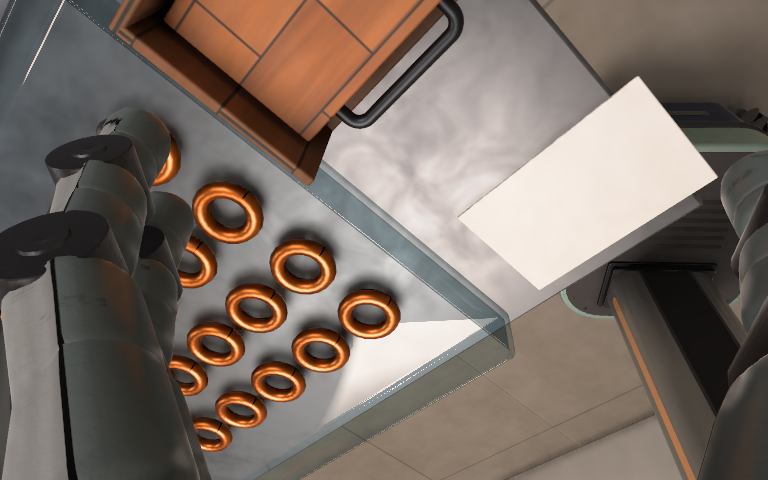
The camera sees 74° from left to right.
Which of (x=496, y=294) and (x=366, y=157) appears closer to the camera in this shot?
(x=366, y=157)

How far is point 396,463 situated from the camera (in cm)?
211.1

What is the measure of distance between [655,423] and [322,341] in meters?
1.686

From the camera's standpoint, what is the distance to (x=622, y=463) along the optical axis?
178.2 cm

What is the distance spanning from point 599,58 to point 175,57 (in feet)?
3.428

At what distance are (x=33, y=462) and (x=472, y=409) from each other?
195.0 centimetres

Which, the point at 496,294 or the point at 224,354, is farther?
the point at 224,354

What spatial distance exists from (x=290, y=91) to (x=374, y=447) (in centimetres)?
195.3

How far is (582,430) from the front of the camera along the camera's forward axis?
6.213ft

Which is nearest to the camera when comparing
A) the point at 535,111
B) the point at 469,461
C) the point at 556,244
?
the point at 535,111

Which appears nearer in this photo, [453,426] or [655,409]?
[655,409]

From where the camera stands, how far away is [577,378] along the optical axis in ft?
5.674

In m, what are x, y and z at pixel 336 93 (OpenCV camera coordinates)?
(-0.032, -0.097, 0.339)

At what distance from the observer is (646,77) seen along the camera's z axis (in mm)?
1136

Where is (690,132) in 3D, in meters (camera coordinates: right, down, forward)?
(0.603, -0.212, 1.002)

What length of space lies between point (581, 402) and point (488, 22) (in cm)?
172.7

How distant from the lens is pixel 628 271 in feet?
3.660

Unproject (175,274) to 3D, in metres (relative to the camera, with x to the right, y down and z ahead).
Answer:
(-0.050, 0.008, 0.121)

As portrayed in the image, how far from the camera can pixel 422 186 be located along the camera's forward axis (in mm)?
447

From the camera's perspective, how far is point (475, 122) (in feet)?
1.344

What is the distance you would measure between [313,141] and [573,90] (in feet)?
0.662

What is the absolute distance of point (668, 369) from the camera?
90.1 cm

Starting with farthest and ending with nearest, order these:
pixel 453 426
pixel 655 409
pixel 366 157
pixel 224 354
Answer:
pixel 453 426 → pixel 655 409 → pixel 224 354 → pixel 366 157
